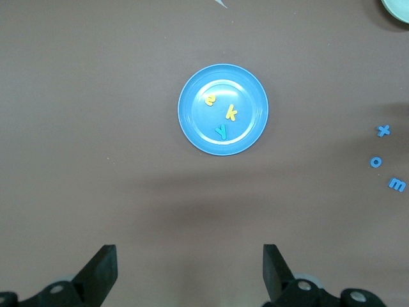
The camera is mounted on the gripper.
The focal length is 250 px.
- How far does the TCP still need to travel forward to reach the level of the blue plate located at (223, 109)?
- 406 mm
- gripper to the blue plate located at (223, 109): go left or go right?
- right
